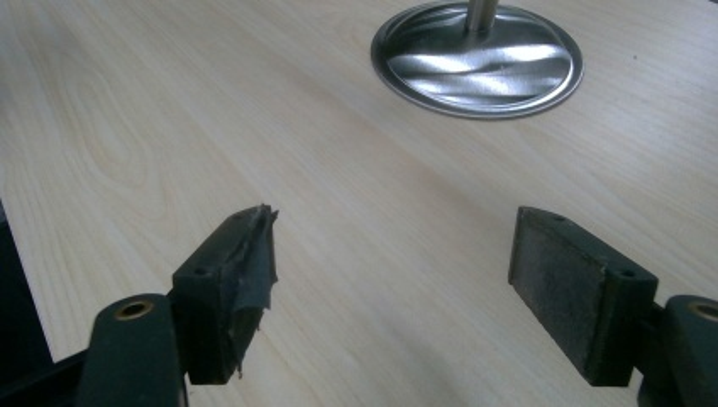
The picture puts the spot at <397, 46> at a depth of 0.260 m.
The picture puts the spot at <325, 170> at a depth of 0.209 m.
The picture puts the spot at <698, 73> at a depth of 0.244 m.
